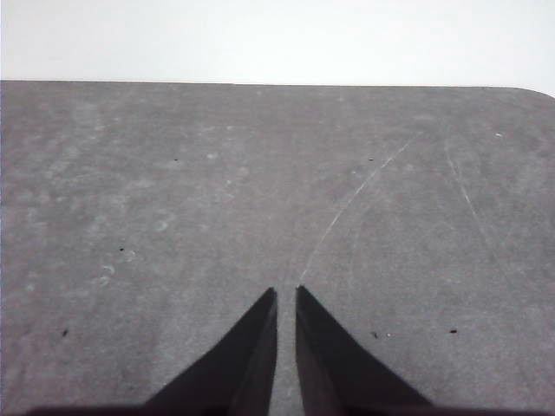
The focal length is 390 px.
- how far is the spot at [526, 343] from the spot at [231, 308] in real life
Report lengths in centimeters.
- 19.4 centimeters.
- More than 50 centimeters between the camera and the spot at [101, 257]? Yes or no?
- No.
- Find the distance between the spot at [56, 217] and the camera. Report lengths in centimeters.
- 34.6 centimeters.
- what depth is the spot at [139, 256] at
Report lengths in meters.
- 0.308 meters.
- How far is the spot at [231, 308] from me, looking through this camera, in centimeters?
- 26.9 centimeters.
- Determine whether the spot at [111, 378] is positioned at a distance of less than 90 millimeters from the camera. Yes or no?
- No.
